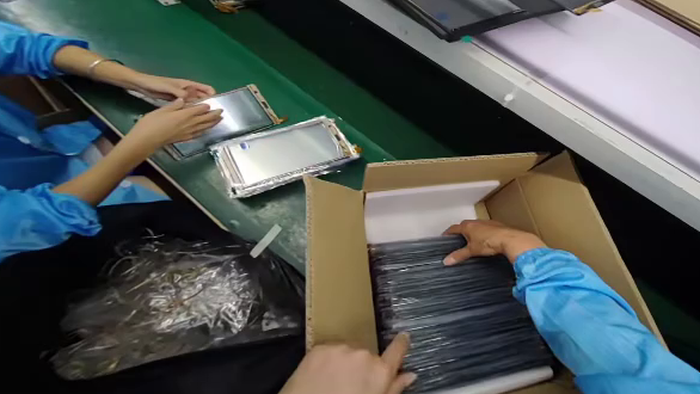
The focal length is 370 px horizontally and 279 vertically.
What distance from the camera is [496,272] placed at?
0.60m

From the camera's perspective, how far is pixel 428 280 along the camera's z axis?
0.61 m

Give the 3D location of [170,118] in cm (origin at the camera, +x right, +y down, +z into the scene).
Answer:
(-30.5, -19.1, 74.9)

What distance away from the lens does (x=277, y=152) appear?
3.494 feet

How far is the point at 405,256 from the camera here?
0.62 meters

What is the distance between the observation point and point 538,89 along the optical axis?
355 mm

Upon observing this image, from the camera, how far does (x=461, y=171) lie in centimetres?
52.8

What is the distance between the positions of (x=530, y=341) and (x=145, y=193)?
3.049ft

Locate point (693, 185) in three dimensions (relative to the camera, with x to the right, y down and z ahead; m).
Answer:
(0.345, -0.003, 0.310)

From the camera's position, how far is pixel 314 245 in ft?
1.50

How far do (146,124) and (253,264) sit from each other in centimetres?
51.1

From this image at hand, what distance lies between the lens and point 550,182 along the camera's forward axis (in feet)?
1.67

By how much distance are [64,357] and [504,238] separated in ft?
3.51

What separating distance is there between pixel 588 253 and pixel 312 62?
0.85 metres

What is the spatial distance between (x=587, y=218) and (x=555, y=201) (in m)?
0.06

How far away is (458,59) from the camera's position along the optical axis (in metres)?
0.39

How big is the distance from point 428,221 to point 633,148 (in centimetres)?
49.2

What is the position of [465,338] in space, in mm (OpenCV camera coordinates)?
(167, 259, 574)
